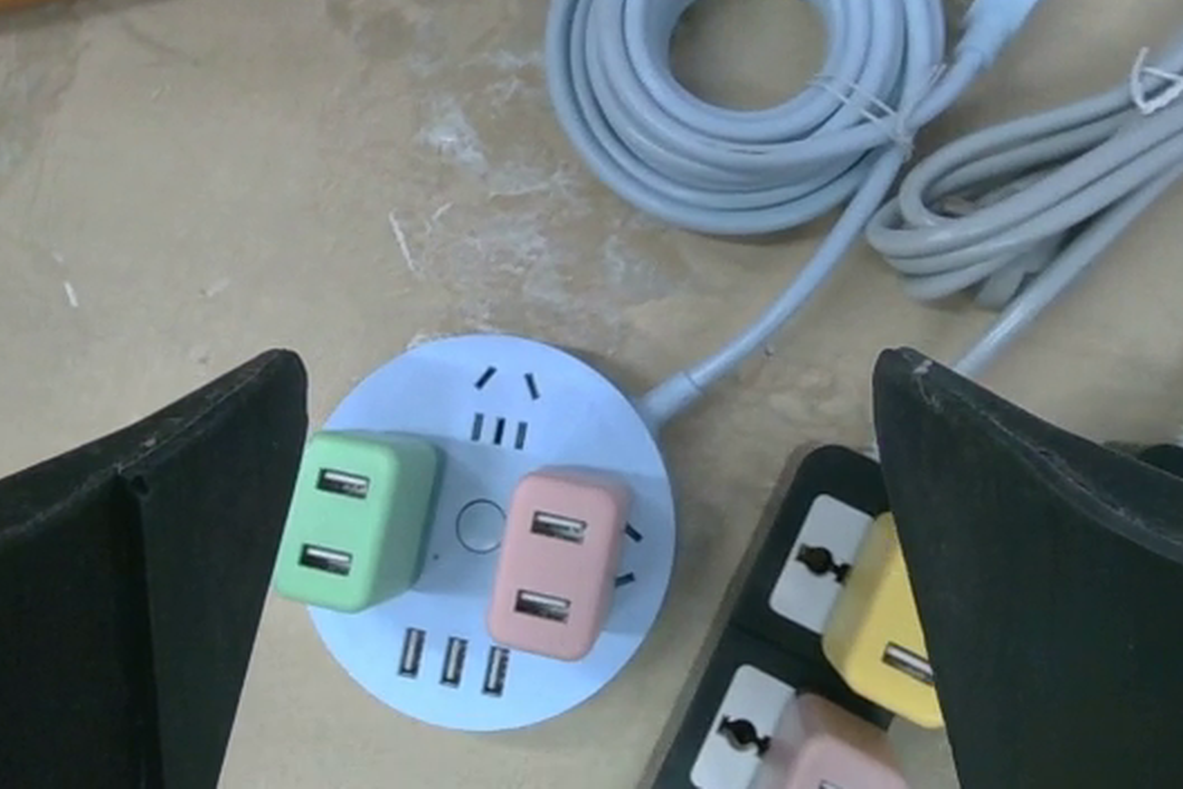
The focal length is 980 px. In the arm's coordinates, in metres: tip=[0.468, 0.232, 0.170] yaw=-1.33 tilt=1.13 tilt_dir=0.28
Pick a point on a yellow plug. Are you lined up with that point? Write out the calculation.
Yellow plug: at (875, 631)
Where the gripper would land, going straight down: (633, 426)
Offset right in the picture ~ 0.055 m
Offset up in the picture ~ -0.049 m
Picture right, in the arm's axes = (cos(yaw), sin(yaw)) = (cos(-1.33), sin(-1.33)) = (0.238, -0.971)
Picture up, in the arm's axes = (-sin(yaw), cos(yaw)) = (0.971, 0.238)
Move = offset right * picture right + offset up * picture up = 0.055 * (0.238, -0.971) + (-0.049) * (0.971, 0.238) = (-0.034, -0.065) m
Target = tip + move = (0.468, 0.232) + (-0.034, -0.065) = (0.434, 0.167) m
Length of the move = sqrt((-0.034)**2 + (-0.065)**2) = 0.073 m
Lined up (within 0.02 m)? 0.073 >= 0.02, so no
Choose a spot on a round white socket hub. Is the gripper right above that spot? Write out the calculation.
Round white socket hub: at (519, 410)
Where the gripper would land, going straight down: (633, 426)
Offset right in the picture ~ -0.033 m
Offset up in the picture ~ 0.005 m
Picture right, in the arm's axes = (cos(yaw), sin(yaw)) = (cos(-1.33), sin(-1.33)) = (0.238, -0.971)
Picture up, in the arm's axes = (-sin(yaw), cos(yaw)) = (0.971, 0.238)
Move = offset right * picture right + offset up * picture up = -0.033 * (0.238, -0.971) + 0.005 * (0.971, 0.238) = (-0.003, 0.033) m
Target = tip + move = (0.468, 0.232) + (-0.003, 0.033) = (0.465, 0.265) m
Length of the move = sqrt((-0.003)**2 + 0.033**2) = 0.033 m
Lined up (within 0.02 m)? 0.033 >= 0.02, so no
